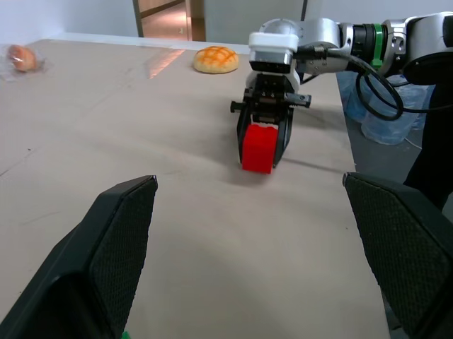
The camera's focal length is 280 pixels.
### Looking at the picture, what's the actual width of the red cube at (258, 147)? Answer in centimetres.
3.1 centimetres

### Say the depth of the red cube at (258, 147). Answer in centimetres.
27.3 centimetres

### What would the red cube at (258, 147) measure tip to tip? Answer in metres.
0.048 metres

